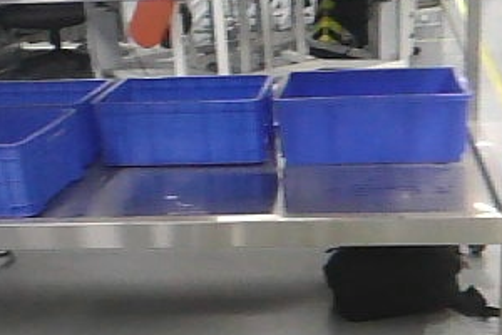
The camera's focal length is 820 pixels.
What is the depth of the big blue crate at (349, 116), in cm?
188.6
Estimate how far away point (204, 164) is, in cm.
199.3
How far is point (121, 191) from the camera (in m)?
1.832
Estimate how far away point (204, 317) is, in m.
2.051
